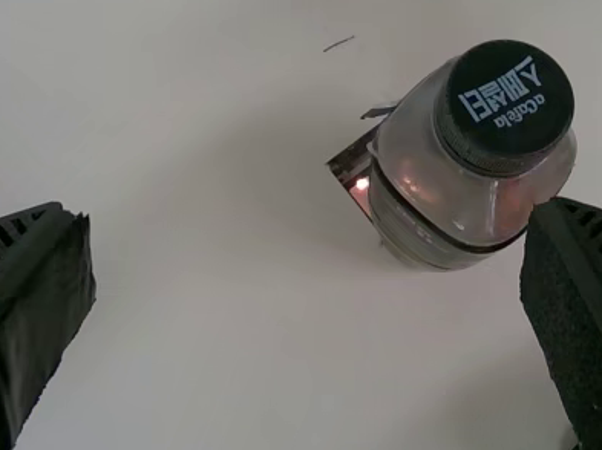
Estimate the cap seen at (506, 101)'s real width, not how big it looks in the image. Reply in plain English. The cap seen at (506, 101) measures 4.1 cm across.
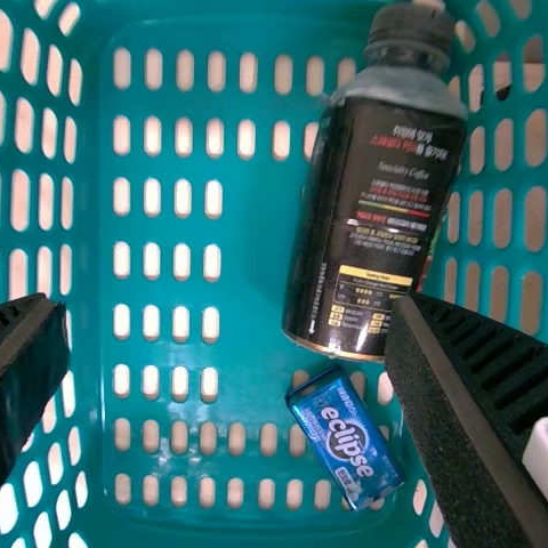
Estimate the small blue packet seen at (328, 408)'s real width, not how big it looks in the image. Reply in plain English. The small blue packet seen at (328, 408) measures 3.6 cm across.
